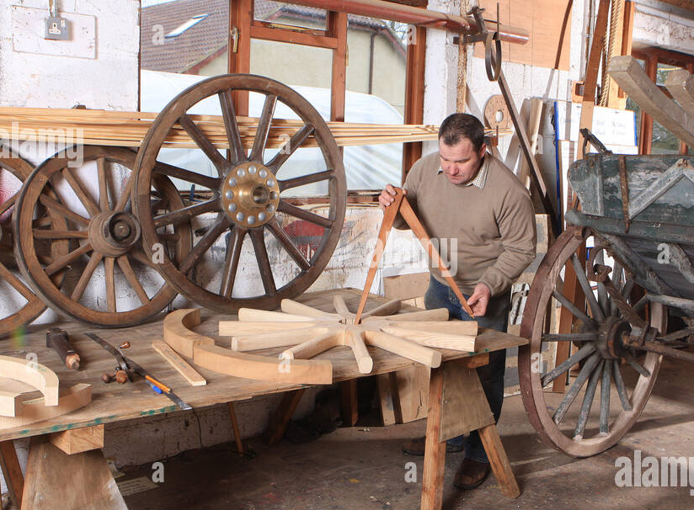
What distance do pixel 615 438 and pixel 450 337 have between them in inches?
59.3

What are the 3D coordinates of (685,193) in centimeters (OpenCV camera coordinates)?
(124, -23, 283)

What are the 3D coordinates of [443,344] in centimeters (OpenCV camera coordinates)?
(37, 34, 298)

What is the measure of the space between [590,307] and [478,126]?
1.08 metres

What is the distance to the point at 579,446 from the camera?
3742 mm

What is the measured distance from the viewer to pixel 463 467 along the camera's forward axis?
11.8ft

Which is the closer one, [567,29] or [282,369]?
[282,369]

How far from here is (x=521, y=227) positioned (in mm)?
3458

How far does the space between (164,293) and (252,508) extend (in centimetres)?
99

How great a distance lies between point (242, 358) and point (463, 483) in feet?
4.83

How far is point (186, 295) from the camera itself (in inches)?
132

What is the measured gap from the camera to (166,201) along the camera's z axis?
355 centimetres

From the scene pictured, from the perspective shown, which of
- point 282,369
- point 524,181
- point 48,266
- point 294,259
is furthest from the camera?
point 524,181

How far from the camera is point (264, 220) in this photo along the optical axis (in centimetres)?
357

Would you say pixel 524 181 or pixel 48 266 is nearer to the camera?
pixel 48 266

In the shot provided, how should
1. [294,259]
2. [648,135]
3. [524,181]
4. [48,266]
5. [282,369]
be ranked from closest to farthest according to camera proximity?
[282,369] < [48,266] < [294,259] < [524,181] < [648,135]

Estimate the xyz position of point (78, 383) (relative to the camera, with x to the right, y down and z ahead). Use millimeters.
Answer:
(-799, 387, 2427)

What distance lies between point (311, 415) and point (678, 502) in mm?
1873

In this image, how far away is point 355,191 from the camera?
183 inches

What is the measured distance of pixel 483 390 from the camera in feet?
11.0

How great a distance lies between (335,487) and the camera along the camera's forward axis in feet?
11.5

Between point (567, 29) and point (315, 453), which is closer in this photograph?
point (315, 453)

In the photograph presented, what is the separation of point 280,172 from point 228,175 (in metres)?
1.47
